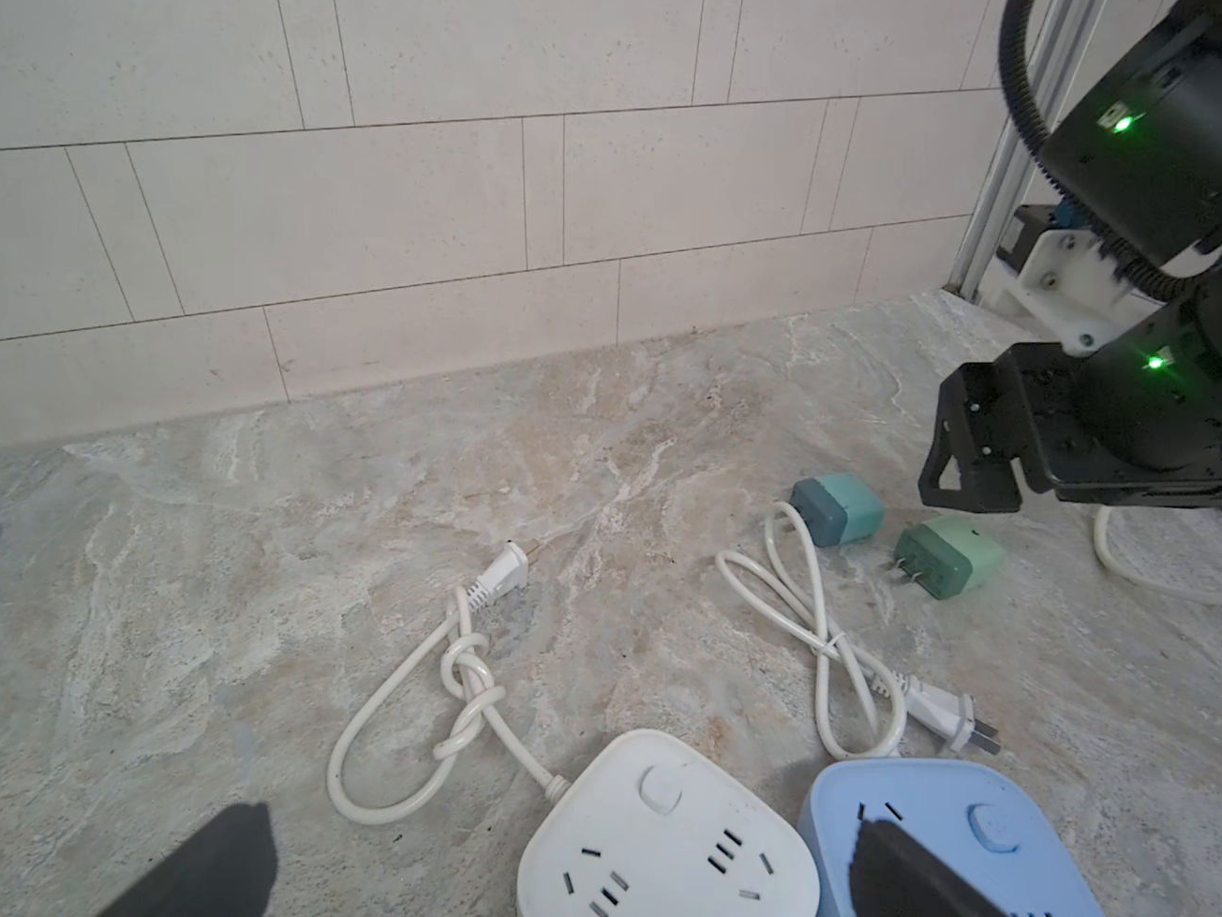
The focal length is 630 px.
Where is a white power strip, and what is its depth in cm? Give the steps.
Pixel: (665, 875)
Edge pixels: (519, 866), (813, 863)
Apparent span = sqrt((813 - 519)^2 + (866 - 863)^2) = 294 px
Actual span: about 11.3 cm
Distance from the camera = focal length * actual span / apparent span = 630 * 11.3 / 294 = 24.2 cm
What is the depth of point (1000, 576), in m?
0.399
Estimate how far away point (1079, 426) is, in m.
0.277
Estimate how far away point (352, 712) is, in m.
0.324
